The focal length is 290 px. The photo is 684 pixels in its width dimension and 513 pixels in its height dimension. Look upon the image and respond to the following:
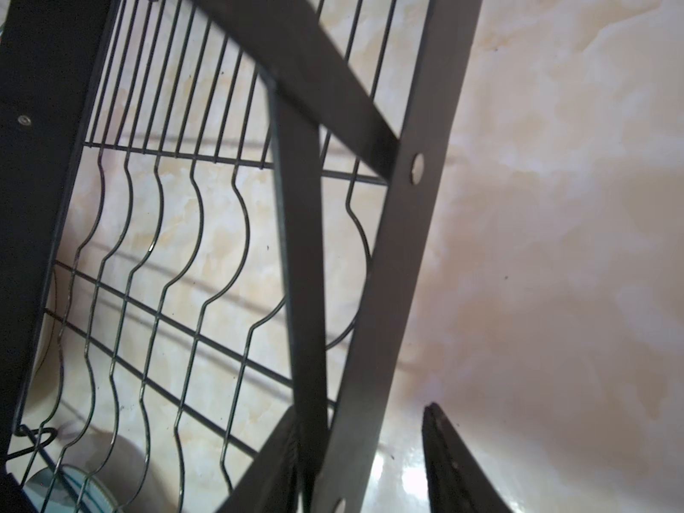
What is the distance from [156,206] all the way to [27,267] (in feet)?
0.323

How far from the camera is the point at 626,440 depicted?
0.093m

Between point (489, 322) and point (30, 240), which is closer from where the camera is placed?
point (489, 322)

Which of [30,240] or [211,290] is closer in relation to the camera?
[211,290]

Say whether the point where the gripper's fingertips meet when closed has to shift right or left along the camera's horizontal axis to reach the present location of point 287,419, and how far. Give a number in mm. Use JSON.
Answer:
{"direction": "left", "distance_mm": 20}

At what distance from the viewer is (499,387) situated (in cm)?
11.2

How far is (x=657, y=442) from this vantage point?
0.089m

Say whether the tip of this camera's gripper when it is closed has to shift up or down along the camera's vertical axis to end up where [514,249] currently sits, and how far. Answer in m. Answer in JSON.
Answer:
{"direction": "up", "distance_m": 0.054}

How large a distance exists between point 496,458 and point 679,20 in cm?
16.7

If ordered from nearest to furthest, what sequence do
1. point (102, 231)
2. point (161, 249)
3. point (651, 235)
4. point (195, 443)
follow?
point (651, 235) < point (195, 443) < point (161, 249) < point (102, 231)

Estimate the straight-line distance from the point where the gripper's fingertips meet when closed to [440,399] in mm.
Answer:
48

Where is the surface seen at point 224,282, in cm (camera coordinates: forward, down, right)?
(18.1, 1.5, -7.1)

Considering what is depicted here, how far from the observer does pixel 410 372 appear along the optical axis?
0.423ft

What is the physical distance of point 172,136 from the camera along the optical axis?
0.735ft

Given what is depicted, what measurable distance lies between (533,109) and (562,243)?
5.4 centimetres

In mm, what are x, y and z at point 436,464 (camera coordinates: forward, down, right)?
(65, 45, 22)

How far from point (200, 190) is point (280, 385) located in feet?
0.430

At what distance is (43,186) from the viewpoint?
0.223m

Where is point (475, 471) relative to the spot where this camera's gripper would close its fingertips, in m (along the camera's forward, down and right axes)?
(-0.034, -0.008, 0.024)

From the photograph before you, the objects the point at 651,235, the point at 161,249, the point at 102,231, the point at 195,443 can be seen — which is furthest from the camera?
the point at 102,231

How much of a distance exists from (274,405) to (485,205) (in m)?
0.144

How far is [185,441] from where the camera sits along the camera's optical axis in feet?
0.616

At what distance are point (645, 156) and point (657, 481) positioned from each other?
10.5 centimetres

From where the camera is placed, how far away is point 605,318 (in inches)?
3.87

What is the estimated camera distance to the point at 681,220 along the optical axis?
9.1 centimetres

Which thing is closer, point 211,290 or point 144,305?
point 211,290

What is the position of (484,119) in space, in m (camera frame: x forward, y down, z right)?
(0.124, -0.057, 0.064)
